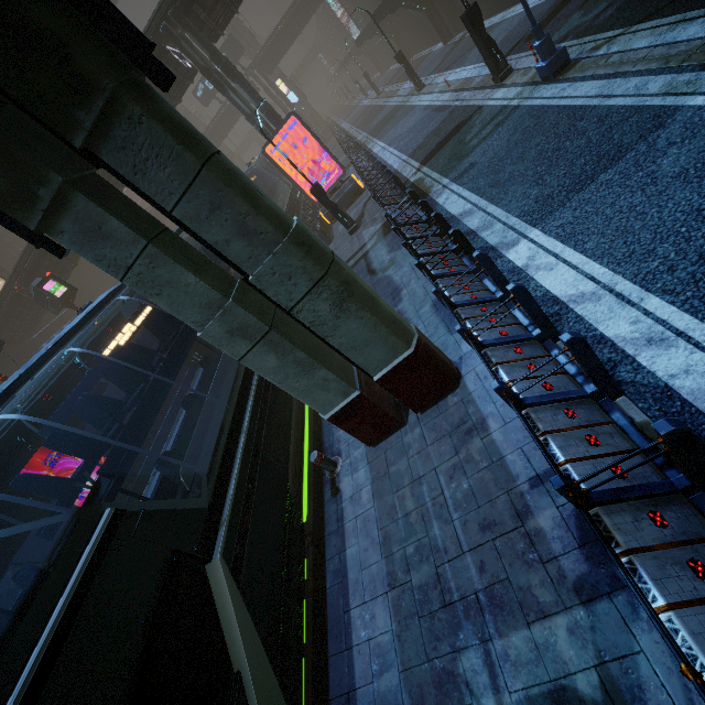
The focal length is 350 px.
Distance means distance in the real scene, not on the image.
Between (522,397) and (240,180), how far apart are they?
4.11 m

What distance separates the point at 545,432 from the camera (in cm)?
367

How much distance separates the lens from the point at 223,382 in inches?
289

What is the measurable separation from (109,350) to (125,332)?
58 centimetres

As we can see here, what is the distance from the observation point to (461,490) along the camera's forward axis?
482cm

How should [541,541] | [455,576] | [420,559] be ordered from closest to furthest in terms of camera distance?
1. [541,541]
2. [455,576]
3. [420,559]

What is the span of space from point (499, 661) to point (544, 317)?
392 cm

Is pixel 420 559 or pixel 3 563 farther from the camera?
pixel 3 563

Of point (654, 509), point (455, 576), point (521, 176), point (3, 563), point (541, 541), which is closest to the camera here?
point (654, 509)

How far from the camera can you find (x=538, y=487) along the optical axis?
4.14 meters

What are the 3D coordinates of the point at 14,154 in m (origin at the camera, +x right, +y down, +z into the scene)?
(-3.38, -1.98, 3.53)

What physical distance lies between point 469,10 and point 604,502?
15.2m

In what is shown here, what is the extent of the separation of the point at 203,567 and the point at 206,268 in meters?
4.00

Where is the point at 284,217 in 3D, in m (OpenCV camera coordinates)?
(-0.84, -1.67, 4.38)

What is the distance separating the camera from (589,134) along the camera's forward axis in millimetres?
7277

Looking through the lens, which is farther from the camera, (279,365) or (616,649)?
(279,365)

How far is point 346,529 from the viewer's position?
5926 millimetres

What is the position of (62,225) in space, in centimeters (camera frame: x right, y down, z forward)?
(-327, -144, 398)

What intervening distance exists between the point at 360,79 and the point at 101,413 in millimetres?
91171

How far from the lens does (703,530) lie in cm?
276

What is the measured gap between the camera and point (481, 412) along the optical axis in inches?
209

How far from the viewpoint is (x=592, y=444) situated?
348 cm

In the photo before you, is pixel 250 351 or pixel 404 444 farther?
pixel 404 444
